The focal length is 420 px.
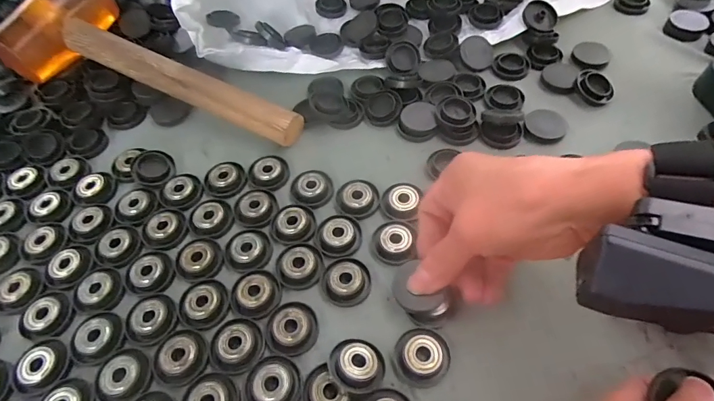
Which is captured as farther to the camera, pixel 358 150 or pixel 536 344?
pixel 358 150

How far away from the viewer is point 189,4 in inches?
13.66

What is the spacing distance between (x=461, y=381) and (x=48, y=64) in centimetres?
44.4

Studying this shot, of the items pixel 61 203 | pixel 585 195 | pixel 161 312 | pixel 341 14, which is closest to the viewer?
pixel 585 195

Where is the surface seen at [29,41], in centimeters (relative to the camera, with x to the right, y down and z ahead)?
(-29.6, -14.4, 37.6)

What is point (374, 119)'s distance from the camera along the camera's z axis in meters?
0.360

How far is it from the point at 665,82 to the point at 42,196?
532 mm

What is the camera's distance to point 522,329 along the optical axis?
25.3 centimetres

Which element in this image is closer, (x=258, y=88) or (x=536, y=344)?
(x=536, y=344)

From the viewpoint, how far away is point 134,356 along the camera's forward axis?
9.95 inches

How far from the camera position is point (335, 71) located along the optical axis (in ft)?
1.310

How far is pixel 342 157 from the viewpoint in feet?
1.125

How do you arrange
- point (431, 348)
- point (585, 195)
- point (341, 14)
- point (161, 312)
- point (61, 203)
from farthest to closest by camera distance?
point (341, 14)
point (61, 203)
point (161, 312)
point (431, 348)
point (585, 195)

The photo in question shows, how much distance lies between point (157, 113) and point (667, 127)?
1.400 ft

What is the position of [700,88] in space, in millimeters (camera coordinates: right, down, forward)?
(283, -92, 343)

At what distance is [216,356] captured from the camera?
253mm

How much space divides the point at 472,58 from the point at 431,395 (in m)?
0.292

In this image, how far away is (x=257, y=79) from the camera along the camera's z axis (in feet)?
1.292

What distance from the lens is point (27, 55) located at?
37.4cm

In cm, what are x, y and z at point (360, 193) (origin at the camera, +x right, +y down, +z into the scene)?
(0.3, -0.5, 30.8)

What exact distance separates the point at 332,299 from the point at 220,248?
0.090m

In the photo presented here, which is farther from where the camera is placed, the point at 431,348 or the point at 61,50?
the point at 61,50
